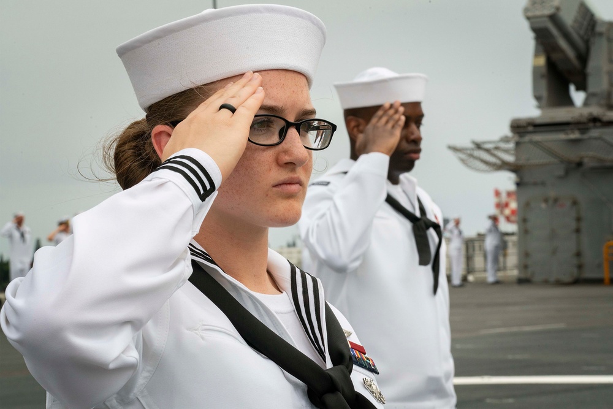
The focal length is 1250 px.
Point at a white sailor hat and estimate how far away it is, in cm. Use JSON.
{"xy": [221, 48], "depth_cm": 154.6}
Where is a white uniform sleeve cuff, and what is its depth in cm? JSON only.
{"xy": [191, 173], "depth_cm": 134.2}
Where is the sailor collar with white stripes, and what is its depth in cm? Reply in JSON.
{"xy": [287, 284], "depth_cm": 164.0}
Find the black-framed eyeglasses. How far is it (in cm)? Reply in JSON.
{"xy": [280, 127], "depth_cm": 153.9}
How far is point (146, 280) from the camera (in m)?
1.284
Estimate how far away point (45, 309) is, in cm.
125.7
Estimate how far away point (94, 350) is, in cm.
127.2
